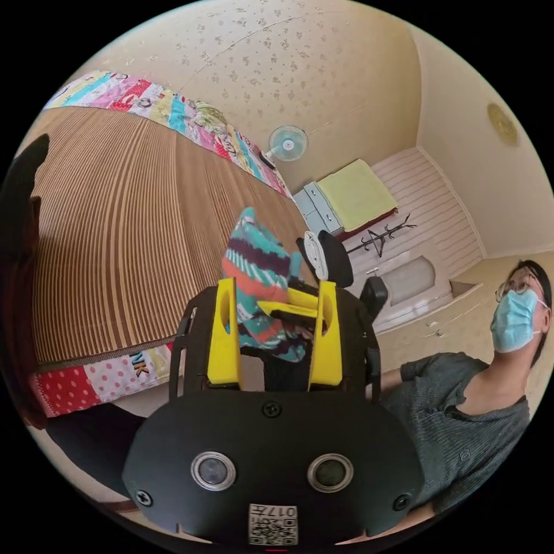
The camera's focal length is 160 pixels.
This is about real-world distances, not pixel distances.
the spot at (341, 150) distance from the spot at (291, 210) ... 1.81 m
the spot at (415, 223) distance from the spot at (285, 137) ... 2.55 m
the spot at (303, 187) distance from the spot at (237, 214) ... 2.56 m
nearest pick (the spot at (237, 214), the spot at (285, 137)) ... the spot at (237, 214)
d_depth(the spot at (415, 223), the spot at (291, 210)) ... 0.80 m
